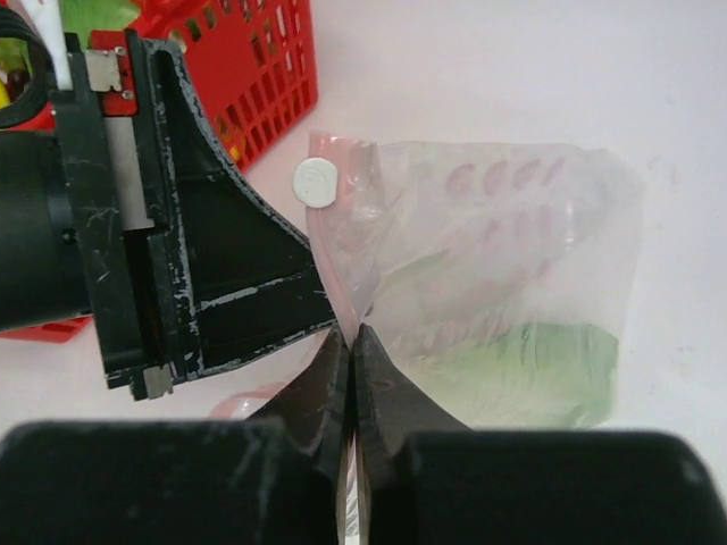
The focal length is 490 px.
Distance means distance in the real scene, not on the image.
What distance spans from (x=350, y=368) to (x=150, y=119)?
0.276 feet

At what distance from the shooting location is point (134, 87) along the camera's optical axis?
4.91 inches

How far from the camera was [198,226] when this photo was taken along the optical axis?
0.15 m

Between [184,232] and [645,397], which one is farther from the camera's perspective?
[645,397]

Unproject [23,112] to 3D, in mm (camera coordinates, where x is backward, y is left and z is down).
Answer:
(-126, 91, -43)

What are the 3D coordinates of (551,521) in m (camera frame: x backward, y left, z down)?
(-0.028, -0.011, 0.015)

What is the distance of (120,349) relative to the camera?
0.12 meters

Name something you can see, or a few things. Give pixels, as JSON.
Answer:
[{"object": "cabbage", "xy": [543, 369]}, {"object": "zip-top bag", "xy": [510, 227]}]

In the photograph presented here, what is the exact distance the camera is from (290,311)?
0.573 ft

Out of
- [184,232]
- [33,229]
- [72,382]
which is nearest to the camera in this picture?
[33,229]

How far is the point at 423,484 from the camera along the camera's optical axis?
0.101ft

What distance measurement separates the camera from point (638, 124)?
0.52 m

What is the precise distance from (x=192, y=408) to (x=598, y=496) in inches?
18.83

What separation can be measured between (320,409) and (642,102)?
57.3cm

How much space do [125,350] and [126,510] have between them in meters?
0.11

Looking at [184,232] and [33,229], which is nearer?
[33,229]

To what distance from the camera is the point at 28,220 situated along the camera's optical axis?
0.392 ft

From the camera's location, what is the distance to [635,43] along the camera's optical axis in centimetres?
54.9
